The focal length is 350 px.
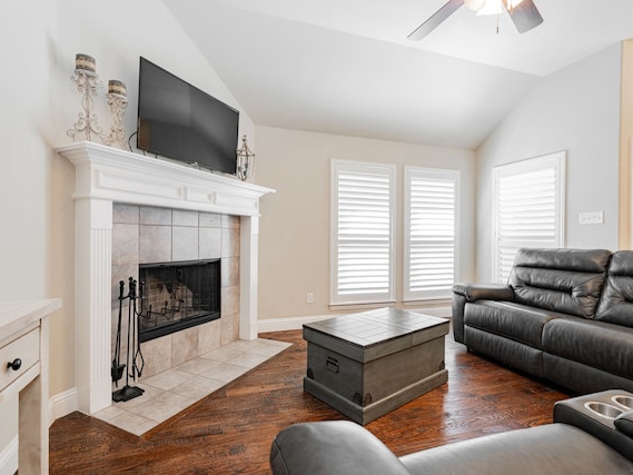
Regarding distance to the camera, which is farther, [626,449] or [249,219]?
[249,219]

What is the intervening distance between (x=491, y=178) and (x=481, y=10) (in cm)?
293

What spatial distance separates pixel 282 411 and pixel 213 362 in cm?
103

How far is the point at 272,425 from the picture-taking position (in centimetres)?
209

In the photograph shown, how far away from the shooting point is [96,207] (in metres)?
2.11

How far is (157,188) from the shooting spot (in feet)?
8.26

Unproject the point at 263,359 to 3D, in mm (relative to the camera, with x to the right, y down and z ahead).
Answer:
(-482, 1099, 3109)

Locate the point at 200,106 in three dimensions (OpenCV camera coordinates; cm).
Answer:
(-100, -113, 298)

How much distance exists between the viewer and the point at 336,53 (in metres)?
3.44

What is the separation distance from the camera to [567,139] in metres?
3.95

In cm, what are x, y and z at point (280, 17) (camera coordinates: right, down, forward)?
(-31, -192, 303)

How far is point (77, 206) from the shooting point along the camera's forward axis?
213 centimetres

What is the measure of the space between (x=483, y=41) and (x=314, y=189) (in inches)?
89.7

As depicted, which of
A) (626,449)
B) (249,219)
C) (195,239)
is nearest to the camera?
(626,449)

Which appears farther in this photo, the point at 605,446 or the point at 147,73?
the point at 147,73

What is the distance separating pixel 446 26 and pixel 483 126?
1927 mm

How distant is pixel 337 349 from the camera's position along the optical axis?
226 centimetres

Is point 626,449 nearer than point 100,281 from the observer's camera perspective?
Yes

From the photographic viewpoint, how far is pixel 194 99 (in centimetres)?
291

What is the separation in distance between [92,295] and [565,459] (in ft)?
7.73

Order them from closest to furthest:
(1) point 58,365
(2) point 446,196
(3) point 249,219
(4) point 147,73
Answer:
(1) point 58,365
(4) point 147,73
(3) point 249,219
(2) point 446,196

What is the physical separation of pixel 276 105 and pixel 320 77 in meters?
0.57

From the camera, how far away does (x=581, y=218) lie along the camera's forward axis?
3807mm
